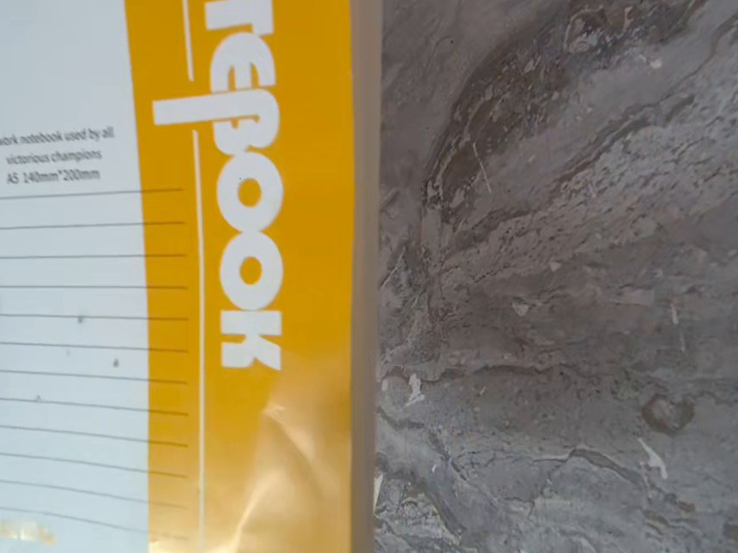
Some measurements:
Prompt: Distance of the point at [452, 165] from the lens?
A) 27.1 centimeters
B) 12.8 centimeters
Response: A

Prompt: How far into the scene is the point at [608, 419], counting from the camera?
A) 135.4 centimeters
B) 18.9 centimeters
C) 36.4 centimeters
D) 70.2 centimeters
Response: B

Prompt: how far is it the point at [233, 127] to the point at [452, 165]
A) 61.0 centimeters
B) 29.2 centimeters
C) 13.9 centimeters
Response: C

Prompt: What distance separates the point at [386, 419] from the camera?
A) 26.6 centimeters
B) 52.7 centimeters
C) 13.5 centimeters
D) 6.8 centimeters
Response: A

